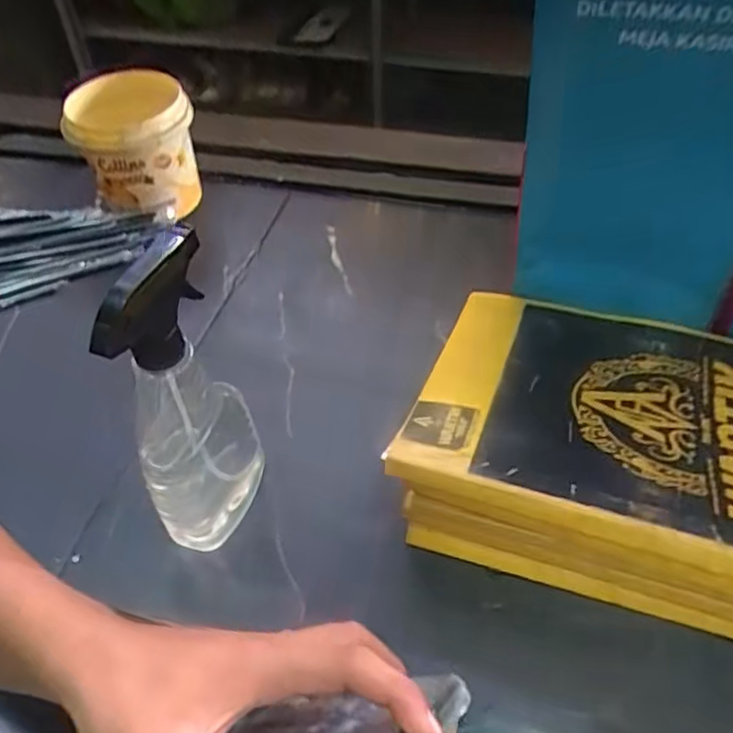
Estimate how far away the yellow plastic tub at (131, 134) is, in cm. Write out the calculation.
Edge pixels: (131, 68), (131, 211)
Real size: about 16.3 cm
Size in the image = 211 - 68 = 143 px
Focal length: about 650 px
Distance from the camera = focal length * real size / size in the image = 650 * 16.3 / 143 = 74.1 cm
